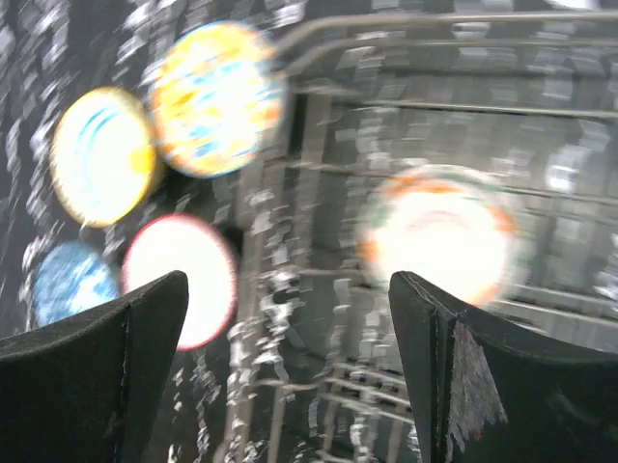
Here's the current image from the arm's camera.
Left or right of the claw is the racked bowl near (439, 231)?
Easy: right.
how far ahead along the gripper direction is the racked bowl
7.6 cm more.
